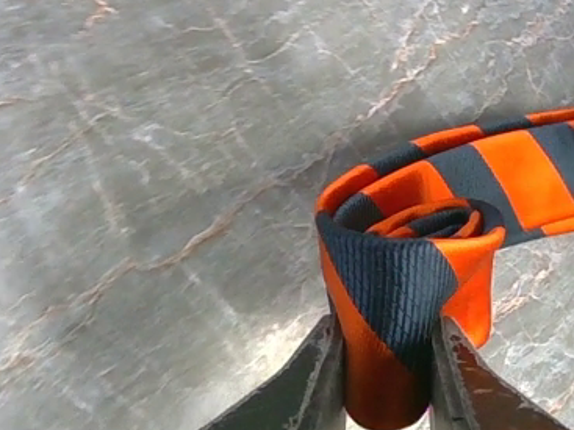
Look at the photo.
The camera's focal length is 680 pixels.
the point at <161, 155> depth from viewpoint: 19.2 cm
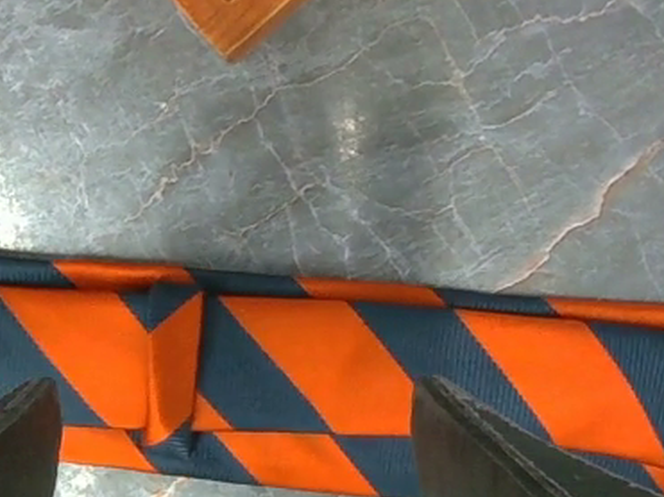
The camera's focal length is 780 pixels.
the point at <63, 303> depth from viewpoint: 18.5 cm
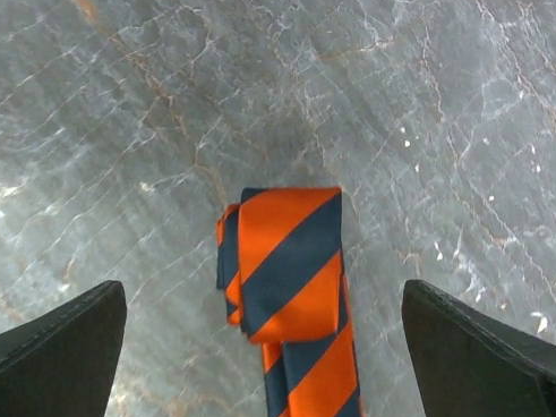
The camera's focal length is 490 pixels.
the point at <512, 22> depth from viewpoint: 26.8 cm
